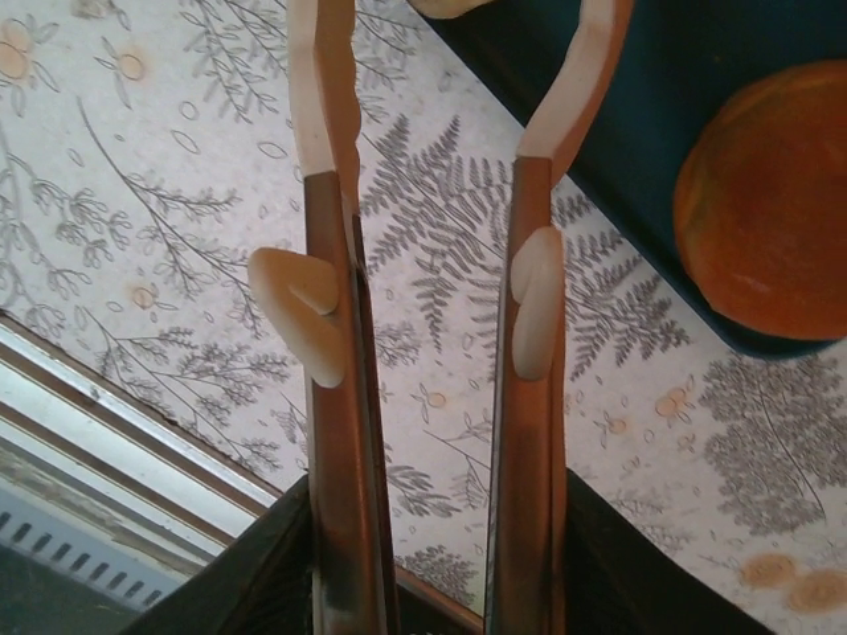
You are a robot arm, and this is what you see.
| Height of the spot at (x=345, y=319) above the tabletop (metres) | 0.123 |
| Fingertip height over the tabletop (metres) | 0.127 |
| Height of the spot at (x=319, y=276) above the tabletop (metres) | 0.120 |
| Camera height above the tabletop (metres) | 0.200 |
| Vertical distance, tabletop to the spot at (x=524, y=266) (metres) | 0.123 |
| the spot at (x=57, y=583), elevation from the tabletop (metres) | 0.000 |
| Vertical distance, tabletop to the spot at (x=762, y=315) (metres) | 0.043 |
